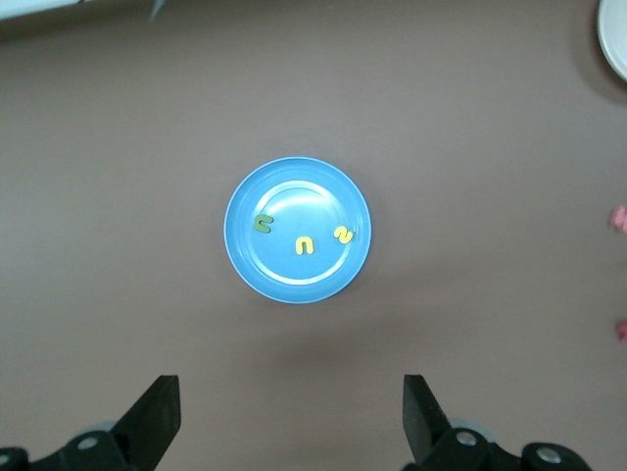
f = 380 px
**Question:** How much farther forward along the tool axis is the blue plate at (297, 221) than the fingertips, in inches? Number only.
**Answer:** 14.6

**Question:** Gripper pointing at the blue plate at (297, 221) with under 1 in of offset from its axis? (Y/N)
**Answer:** N

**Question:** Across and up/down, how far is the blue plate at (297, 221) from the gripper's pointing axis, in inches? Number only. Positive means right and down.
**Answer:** -0.7, -2.2

